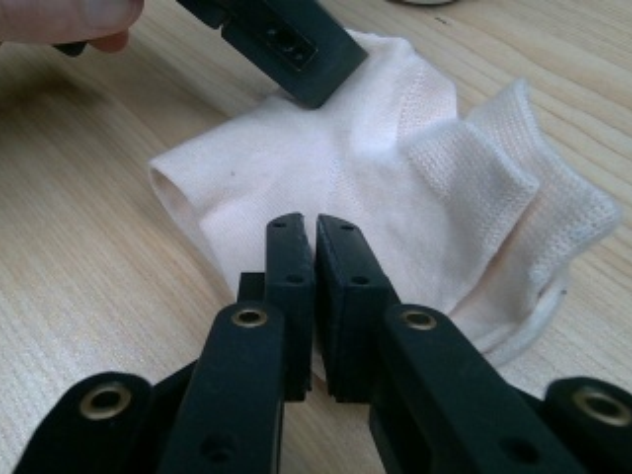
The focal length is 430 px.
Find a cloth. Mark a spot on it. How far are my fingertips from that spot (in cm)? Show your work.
Where the fingertips would meet: at (307, 261), depth ≈ 11.2 cm
Cloth: at (476, 212), depth ≈ 8.4 cm
Forward = object depth - fingertip depth = 8.4 - 11.2 = -2.8 cm
Right of the fingertips ≈ 3.1 cm
Down from the fingertips ≈ -1.1 cm
Total distance = √(forward² + right² + down²) = √((-2.8)² + 3.1² + (-1.1)²) = 4.3 cm
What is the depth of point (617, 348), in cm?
10.7
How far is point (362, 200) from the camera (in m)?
0.10
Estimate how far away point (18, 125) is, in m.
0.15
